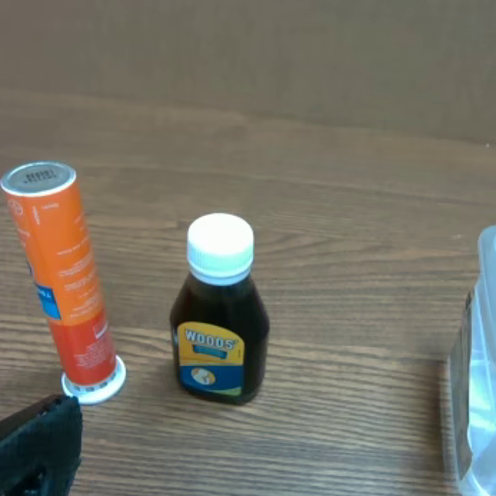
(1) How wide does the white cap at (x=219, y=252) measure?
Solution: The white cap at (x=219, y=252) measures 3 centimeters across.
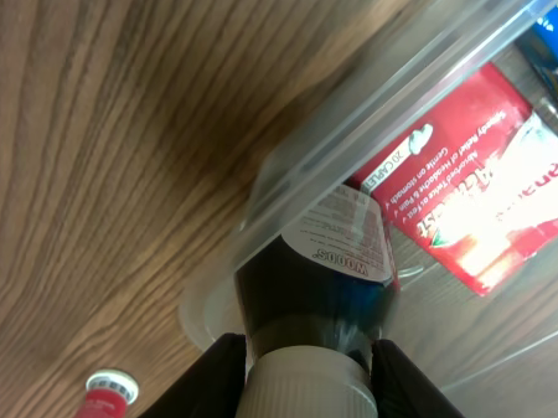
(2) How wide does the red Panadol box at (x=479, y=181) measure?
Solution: The red Panadol box at (x=479, y=181) measures 7 centimeters across.
